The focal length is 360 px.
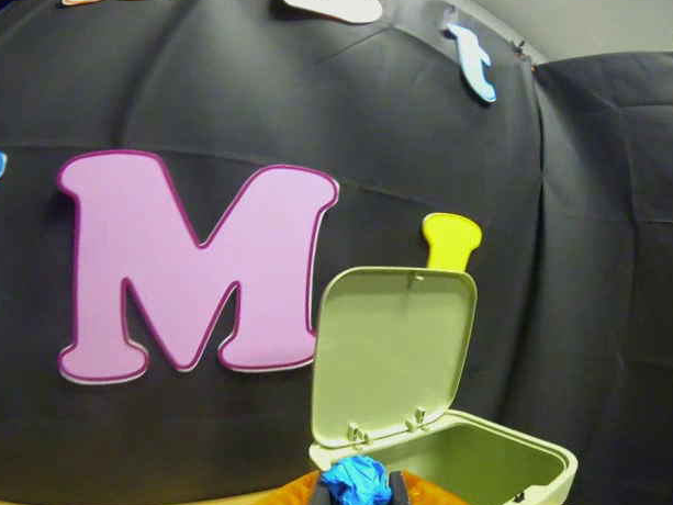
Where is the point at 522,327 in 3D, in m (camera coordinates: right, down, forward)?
(0.497, 0.210, 0.825)

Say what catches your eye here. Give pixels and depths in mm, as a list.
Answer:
- crumpled paper (357, 492): 102 mm

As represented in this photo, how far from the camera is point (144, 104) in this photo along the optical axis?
1.161 feet

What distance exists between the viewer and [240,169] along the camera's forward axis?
43.0 centimetres

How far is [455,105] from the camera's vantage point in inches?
26.96

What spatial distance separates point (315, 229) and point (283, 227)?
0.049 meters

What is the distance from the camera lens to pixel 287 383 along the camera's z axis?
464 millimetres

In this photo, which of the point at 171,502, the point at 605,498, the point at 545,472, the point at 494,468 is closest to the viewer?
the point at 545,472

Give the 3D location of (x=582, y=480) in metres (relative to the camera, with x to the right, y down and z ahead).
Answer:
(0.647, 0.632, 0.553)

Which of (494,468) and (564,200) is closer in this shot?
(494,468)

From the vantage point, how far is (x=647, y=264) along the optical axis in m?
0.615

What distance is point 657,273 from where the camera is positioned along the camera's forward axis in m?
0.587

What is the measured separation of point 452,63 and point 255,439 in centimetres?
95.9

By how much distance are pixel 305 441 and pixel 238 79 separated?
2.050 feet

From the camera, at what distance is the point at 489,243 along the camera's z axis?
73.2 centimetres

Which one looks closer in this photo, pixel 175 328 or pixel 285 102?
pixel 175 328

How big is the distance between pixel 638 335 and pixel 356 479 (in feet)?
2.858

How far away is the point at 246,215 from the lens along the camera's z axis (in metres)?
0.432
